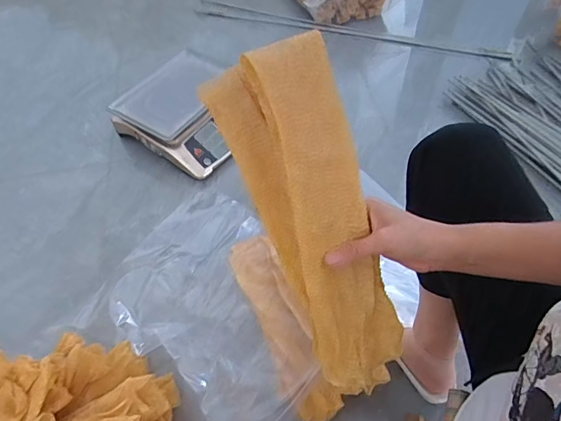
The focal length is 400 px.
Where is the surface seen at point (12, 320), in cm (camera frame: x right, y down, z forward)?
(-55.5, 22.6, 82.5)

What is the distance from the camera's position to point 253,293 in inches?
31.13

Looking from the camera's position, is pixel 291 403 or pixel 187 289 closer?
pixel 291 403

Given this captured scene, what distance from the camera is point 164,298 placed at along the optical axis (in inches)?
32.33

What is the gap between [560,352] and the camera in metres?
0.285

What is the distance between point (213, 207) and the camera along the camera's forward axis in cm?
95.9

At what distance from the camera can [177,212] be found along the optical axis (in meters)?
0.979

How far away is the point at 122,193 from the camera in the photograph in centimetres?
103.3

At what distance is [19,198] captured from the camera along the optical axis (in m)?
1.005

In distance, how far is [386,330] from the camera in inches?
16.86

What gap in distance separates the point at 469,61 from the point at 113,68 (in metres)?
1.164

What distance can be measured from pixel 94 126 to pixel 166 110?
0.275m

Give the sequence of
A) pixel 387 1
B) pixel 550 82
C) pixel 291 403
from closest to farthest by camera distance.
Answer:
pixel 291 403 → pixel 550 82 → pixel 387 1

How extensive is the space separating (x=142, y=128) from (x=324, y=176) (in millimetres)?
766

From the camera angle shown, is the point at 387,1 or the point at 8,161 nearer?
the point at 8,161

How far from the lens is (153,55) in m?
1.365

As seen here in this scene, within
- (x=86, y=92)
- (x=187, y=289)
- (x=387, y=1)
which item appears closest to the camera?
(x=187, y=289)

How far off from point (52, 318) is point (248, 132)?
708mm

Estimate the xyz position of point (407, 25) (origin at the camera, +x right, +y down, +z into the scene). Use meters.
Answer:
(0.485, -0.705, 1.509)

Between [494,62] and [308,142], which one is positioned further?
[494,62]

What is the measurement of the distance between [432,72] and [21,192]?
3.902ft

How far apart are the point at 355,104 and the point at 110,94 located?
2.556 feet

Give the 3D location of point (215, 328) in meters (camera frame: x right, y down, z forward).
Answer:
(-0.124, 0.225, 0.761)
